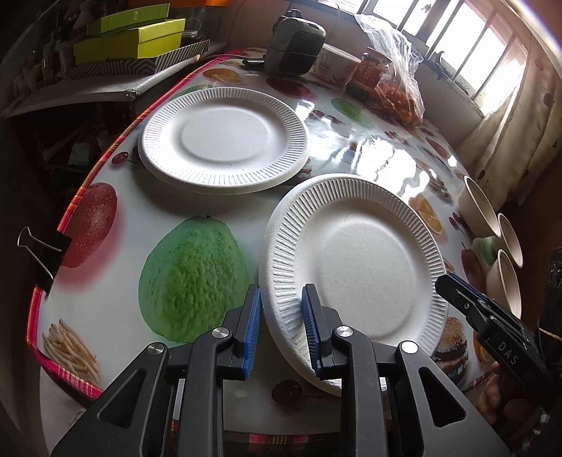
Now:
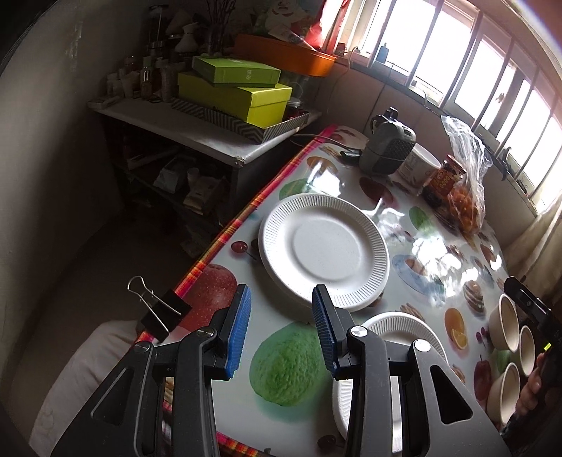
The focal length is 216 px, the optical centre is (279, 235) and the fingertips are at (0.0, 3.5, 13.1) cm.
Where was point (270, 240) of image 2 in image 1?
[151, 138]
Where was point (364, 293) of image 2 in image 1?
[280, 166]
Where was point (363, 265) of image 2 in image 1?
[274, 141]
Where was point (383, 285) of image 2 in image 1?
[304, 157]
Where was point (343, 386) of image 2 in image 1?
[279, 291]
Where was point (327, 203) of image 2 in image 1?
[222, 93]
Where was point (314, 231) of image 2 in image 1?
[208, 121]
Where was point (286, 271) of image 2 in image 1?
[172, 164]
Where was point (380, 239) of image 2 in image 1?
[292, 114]
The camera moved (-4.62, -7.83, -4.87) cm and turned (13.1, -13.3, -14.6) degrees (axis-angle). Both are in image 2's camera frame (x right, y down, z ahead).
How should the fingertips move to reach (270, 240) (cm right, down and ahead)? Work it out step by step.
In image 1: (151, 138)
Lens distortion: too large to triangulate
Depth ≈ 25.3 cm
Right of the camera = (x − centre x) × depth ÷ focal length = (270 − 279) × 25.3 ÷ 216 = -1.1 cm
Down from the camera = (y − centre y) × depth ÷ focal length = (240 − 235) × 25.3 ÷ 216 = 0.6 cm
From the fingertips = (right, down, depth) − fingertips = (-1.1, 0.6, 25.3) − (0.0, 3.5, 13.1) = (-1.1, -2.9, 12.2) cm
Between the fingers? no
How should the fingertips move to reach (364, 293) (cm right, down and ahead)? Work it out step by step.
In image 1: (280, 166)
Lens distortion: too large to triangulate
Depth ≈ 23.4 cm
Right of the camera ≈ 10.0 cm
Down from the camera ≈ 6.8 cm
From the fingertips = (right, down, depth) − fingertips = (10.0, 6.8, 23.4) − (0.0, 3.5, 13.1) = (10.0, 3.3, 10.3) cm
Between the fingers? no
